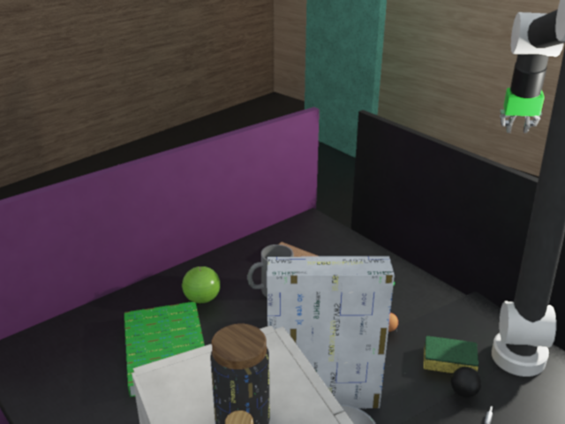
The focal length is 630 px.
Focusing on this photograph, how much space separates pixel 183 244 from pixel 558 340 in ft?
3.112

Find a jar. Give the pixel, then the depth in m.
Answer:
(240, 373), 0.645 m

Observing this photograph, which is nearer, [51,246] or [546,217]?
[546,217]

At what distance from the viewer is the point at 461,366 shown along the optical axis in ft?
4.009

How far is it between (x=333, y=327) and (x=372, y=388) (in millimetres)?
162

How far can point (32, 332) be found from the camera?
1.350 meters

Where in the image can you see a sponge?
(449, 354)

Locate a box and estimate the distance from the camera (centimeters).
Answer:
(335, 319), 105.4 centimeters

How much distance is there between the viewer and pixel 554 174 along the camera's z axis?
3.499ft

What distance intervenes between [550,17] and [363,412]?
774 millimetres

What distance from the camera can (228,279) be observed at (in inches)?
59.49

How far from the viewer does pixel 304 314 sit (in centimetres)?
104.9

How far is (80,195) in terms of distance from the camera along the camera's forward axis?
1319 mm

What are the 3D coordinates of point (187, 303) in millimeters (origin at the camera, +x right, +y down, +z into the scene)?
(-207, 200, 1389)

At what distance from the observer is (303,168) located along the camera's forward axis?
5.648 ft

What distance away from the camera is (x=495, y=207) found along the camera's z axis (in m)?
1.537

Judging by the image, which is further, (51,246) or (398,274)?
(398,274)

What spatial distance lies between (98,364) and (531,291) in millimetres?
851

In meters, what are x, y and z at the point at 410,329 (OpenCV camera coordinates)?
(0.276, 0.253, 1.352)

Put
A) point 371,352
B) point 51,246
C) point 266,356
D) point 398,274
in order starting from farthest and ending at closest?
point 398,274 → point 51,246 → point 371,352 → point 266,356
